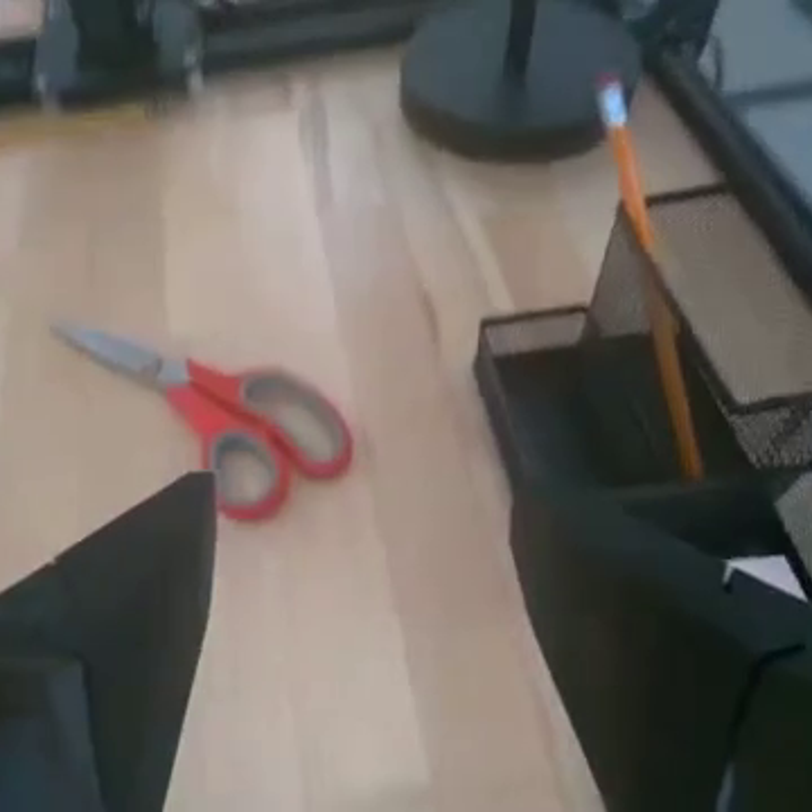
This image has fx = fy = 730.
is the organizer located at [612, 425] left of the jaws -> nope
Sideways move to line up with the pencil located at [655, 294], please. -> 12.8 centimeters right to line up with the pencil located at [655, 294].
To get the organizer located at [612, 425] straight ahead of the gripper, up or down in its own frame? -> To aim directly at the organizer located at [612, 425], the end effector must shift, in its own frame, down.
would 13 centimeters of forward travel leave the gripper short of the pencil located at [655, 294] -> yep
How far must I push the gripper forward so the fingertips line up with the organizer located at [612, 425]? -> 21.4 centimeters ahead.
